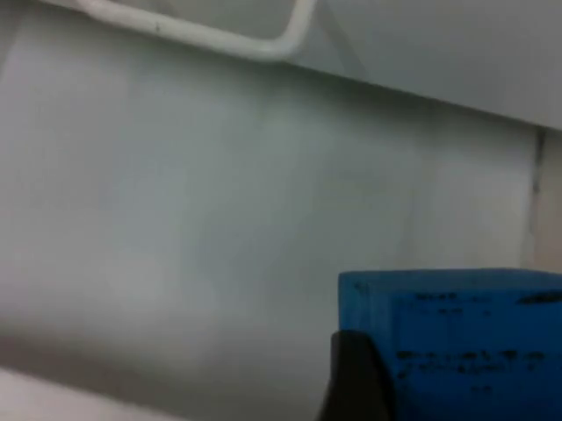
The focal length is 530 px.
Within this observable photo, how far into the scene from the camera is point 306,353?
0.256 m

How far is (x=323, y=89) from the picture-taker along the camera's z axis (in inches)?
11.71

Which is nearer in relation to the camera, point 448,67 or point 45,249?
point 448,67

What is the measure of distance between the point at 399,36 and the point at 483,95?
4.3cm

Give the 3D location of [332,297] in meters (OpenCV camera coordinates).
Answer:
(0.026, 0.036, 0.265)

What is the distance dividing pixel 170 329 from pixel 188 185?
75mm

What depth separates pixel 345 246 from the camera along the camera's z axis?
27.4 cm

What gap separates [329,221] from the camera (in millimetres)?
280

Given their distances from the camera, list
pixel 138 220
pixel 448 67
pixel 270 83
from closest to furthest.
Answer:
1. pixel 448 67
2. pixel 138 220
3. pixel 270 83

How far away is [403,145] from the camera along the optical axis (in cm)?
28.8

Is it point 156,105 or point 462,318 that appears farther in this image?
point 156,105

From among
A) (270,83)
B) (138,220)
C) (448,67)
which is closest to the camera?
(448,67)

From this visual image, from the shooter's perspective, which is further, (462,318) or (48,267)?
(48,267)

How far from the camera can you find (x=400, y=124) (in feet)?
0.957

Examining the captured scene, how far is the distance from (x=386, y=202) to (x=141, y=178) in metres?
0.130

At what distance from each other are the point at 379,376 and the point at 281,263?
0.174 m

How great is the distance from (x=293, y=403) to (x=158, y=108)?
0.169m

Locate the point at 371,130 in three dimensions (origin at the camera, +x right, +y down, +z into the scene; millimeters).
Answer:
(49, -52, 290)

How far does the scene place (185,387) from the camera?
0.813 feet

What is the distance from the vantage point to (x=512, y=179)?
0.931 ft

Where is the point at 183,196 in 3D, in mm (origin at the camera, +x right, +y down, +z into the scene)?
(-50, -16, 280)

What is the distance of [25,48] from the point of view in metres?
0.299

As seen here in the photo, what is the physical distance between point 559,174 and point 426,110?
7.5 centimetres
